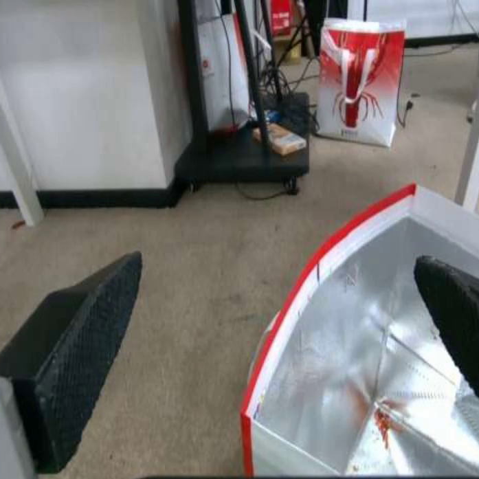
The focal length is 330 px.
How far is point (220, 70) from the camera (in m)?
1.033
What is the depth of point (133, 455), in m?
0.479
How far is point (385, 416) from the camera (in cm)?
45.0
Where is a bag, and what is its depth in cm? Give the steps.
Position in the image: (361, 52)
Opposite edges: (320, 80), (399, 84)
Span in the image = √((399 − 320)² + (84 − 80)²) = 79 px
Real span ≈ 27.3 cm
Depth = focal length × real span / span in the image = 330 × 27.3 / 79 = 114.0 cm
